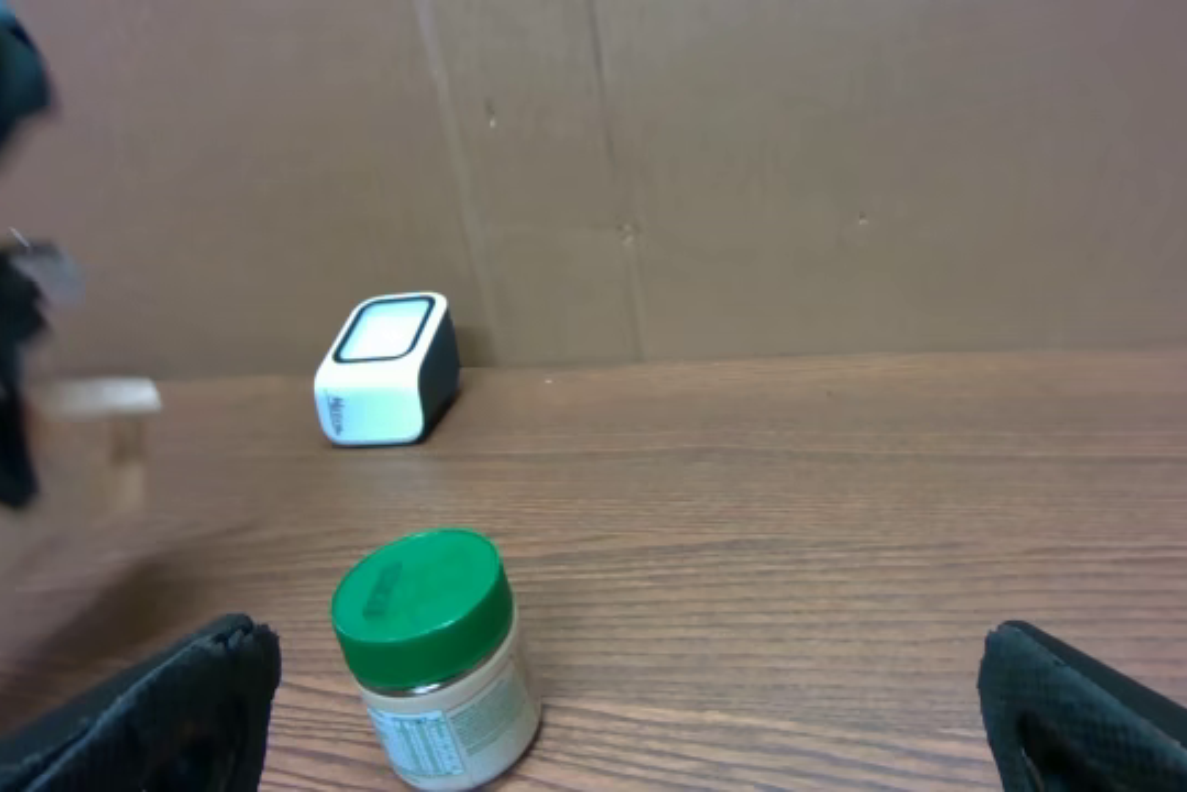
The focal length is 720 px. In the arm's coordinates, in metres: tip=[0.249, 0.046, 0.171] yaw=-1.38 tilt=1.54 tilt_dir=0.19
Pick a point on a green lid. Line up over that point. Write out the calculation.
Green lid: at (420, 603)
Where the gripper would land: below the picture
Offset right in the picture ≈ -0.097 m
Offset up in the picture ≈ 0.132 m
Picture right, in the arm's axes = (cos(yaw), sin(yaw)) = (cos(-1.38), sin(-1.38)) = (0.190, -0.982)
Picture up, in the arm's axes = (-sin(yaw), cos(yaw)) = (0.982, 0.190)
Move = offset right * picture right + offset up * picture up = -0.097 * (0.190, -0.982) + 0.132 * (0.982, 0.190) = (0.111, 0.120) m
Target = tip + move = (0.249, 0.046) + (0.111, 0.120) = (0.360, 0.166) m
Length of the move = sqrt(0.111^2 + 0.120^2) = 0.163 m
Lined up before moving (within 0.02 m)? 0.163 >= 0.02, so no
